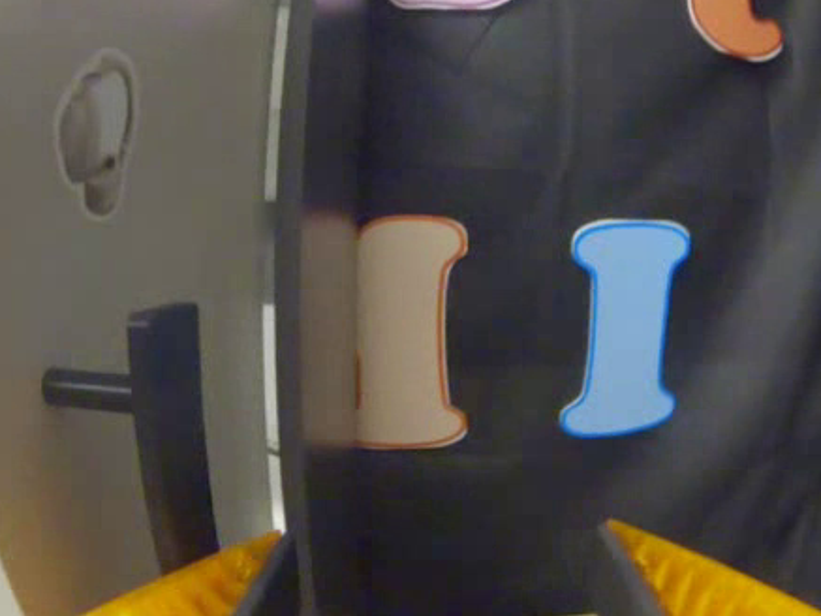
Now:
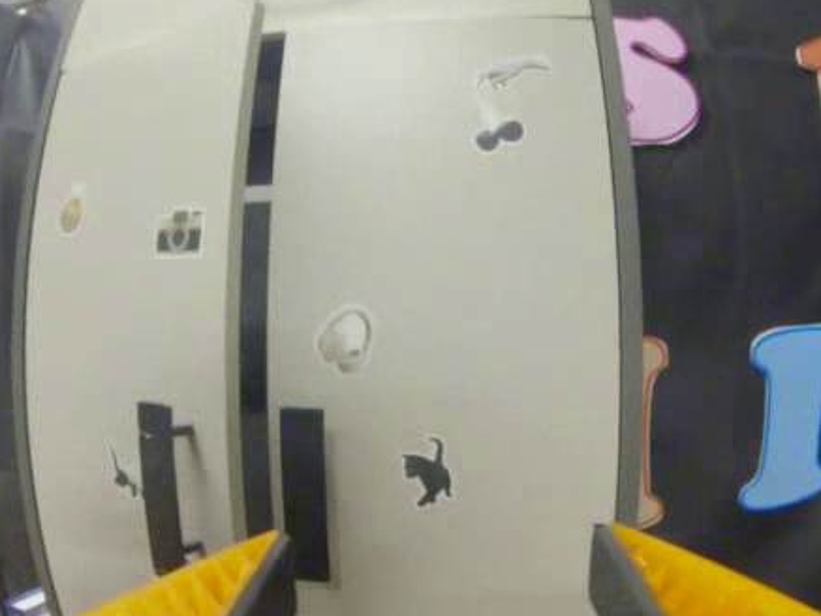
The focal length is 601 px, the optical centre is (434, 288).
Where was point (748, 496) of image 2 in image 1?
[571, 419]
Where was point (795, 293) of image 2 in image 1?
[633, 184]
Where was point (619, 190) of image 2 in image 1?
[293, 16]
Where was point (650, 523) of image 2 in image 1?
[450, 441]
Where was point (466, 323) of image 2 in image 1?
hidden
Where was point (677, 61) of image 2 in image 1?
out of view
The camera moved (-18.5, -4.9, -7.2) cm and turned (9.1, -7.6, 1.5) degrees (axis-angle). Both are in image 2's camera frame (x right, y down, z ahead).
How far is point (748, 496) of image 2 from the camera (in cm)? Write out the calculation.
In image 1: (571, 419)
Lens distortion: too large to triangulate
Estimated depth ≈ 75.8 cm
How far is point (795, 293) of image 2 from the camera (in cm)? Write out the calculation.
In image 1: (633, 184)
Lens distortion: too large to triangulate
Estimated depth ≈ 76.7 cm
